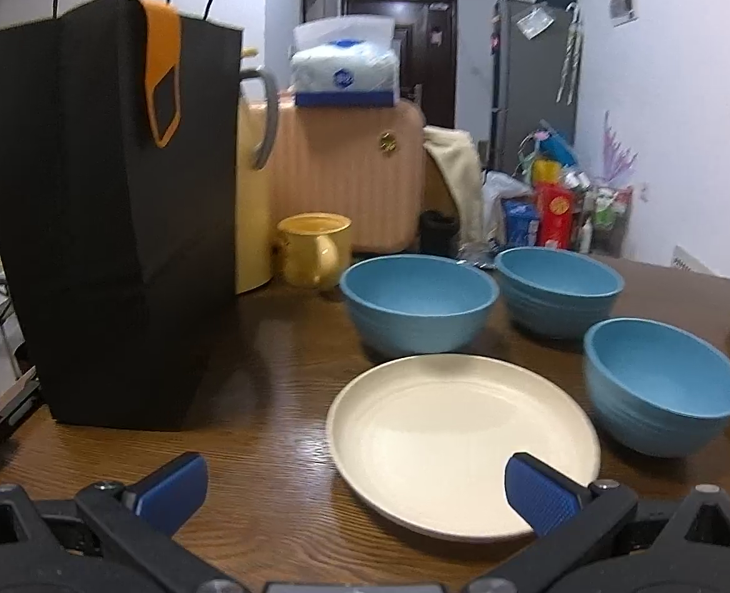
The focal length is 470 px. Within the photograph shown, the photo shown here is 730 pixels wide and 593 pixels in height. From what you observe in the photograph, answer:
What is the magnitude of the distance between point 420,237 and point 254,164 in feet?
0.940

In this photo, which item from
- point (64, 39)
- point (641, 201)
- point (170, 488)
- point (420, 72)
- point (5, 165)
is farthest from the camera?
point (420, 72)

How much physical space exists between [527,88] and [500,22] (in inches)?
20.70

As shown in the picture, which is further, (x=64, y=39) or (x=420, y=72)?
(x=420, y=72)

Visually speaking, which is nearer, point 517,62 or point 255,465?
point 255,465

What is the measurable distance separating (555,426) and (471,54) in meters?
4.984

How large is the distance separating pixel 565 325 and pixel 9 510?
487mm

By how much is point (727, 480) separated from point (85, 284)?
0.534 meters

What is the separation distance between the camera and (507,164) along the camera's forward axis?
3129mm

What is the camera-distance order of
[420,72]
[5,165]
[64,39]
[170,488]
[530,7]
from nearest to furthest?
[170,488] < [64,39] < [5,165] < [530,7] < [420,72]

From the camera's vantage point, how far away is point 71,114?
0.805 feet

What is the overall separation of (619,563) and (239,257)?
0.557 m

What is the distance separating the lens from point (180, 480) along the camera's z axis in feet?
0.372

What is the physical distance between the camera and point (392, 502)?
28.2cm

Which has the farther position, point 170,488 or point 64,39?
point 64,39

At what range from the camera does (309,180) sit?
2.227ft

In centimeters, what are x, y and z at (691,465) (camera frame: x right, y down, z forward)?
(27.9, 13.6, 30.5)

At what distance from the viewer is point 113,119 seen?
252 millimetres

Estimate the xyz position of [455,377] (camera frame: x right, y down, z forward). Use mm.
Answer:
(81, 71, 404)

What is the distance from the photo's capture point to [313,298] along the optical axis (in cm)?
58.6

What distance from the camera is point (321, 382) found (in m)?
0.422

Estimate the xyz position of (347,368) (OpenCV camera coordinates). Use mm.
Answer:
(-16, 69, 444)

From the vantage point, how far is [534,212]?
2141 millimetres
